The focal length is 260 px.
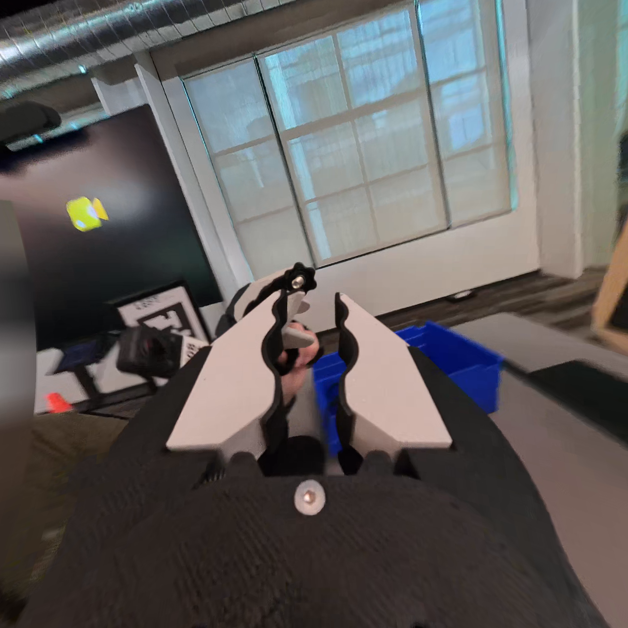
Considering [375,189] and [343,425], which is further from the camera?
[375,189]

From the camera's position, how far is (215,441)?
0.064m

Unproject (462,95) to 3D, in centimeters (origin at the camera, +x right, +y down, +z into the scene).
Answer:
(146.4, -215.5, 260.1)

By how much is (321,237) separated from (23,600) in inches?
113.29

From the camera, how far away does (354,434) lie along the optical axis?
0.072 meters

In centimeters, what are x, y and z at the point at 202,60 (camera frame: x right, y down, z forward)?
(-100.6, -230.2, 238.8)

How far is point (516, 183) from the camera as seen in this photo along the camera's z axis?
108.44 inches

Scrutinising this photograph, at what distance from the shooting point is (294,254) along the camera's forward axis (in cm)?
291.8

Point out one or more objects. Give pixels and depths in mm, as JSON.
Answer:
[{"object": "blue bin", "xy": [452, 360], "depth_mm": 530}, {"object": "grey table", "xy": [560, 476], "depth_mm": 321}]

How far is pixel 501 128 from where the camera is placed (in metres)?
2.682

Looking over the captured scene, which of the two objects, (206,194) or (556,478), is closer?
(556,478)

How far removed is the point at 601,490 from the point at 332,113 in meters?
3.175

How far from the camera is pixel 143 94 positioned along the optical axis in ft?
7.327

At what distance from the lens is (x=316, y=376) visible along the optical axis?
0.592 metres

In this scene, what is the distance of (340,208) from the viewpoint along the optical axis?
2827 mm

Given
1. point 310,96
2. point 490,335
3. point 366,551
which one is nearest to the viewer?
point 366,551

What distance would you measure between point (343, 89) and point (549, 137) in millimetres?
2005

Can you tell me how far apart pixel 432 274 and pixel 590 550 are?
299.5 centimetres
